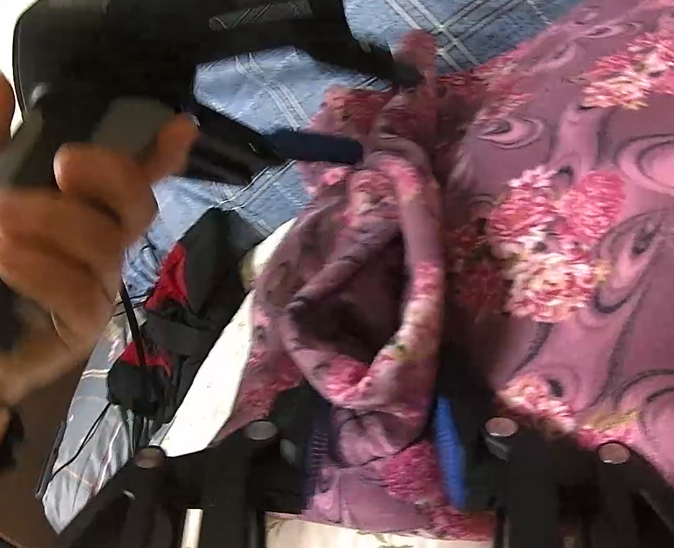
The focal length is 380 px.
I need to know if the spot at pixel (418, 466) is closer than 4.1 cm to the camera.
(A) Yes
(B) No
(B)
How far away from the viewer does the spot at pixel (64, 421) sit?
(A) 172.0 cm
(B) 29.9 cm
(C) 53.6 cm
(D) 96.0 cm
(C)
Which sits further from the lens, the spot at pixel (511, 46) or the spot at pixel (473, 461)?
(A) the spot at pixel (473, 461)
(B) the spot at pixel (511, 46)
(B)
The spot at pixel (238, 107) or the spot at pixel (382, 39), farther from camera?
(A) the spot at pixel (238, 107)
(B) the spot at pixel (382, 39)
(A)
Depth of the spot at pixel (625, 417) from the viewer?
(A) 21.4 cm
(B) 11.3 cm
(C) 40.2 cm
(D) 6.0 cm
(D)
